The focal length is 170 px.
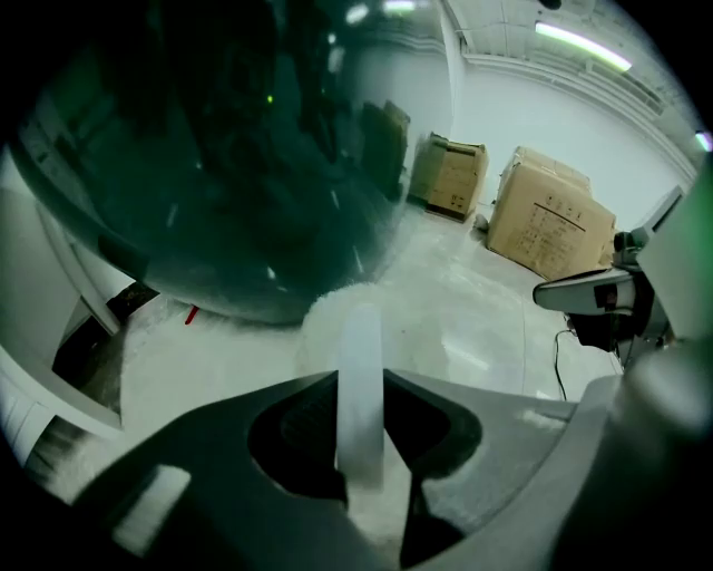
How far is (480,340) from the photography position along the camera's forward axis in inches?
13.22

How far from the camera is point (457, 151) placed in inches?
30.90

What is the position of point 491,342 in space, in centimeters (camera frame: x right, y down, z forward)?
(32.0, 13.5, 32.9)

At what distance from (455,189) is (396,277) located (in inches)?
36.24

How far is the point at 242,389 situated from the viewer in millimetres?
239

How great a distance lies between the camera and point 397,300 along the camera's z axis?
1.421 feet

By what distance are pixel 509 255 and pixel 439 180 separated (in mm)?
684

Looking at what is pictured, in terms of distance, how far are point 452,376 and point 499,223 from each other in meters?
0.76

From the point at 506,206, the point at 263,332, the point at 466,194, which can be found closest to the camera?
the point at 263,332

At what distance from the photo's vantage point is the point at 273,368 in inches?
10.98

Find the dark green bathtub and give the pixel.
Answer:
(245, 167)

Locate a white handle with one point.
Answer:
(360, 390)

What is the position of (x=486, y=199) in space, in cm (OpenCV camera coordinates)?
(192.5, -131.9, 199.5)

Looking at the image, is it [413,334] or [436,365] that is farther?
[413,334]

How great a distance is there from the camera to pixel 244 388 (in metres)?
0.24

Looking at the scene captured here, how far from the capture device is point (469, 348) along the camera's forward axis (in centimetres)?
32.2

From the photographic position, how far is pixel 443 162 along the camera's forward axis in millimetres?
878

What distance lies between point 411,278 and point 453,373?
0.990 feet

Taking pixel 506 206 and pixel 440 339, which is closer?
pixel 440 339
